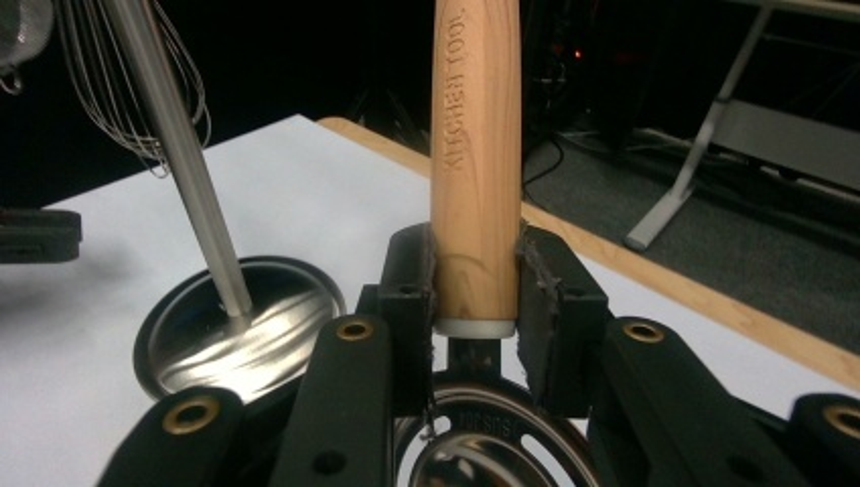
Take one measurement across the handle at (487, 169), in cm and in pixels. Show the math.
Actual size ≈ 2.2 cm
Edges: (431, 169), (520, 169)
Size in the image = 520 − 431 = 89 px
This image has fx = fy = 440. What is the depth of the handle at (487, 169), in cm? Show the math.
Depth = focal length × actual size ÷ size in the image = 440 × 2.2 ÷ 89 = 10.9 cm
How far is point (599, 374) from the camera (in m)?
0.073
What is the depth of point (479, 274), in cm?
9.7
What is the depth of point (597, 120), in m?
1.862
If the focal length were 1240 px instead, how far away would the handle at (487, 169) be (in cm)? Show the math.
Depth = focal length × actual size ÷ size in the image = 1240 × 2.2 ÷ 89 = 30.7 cm
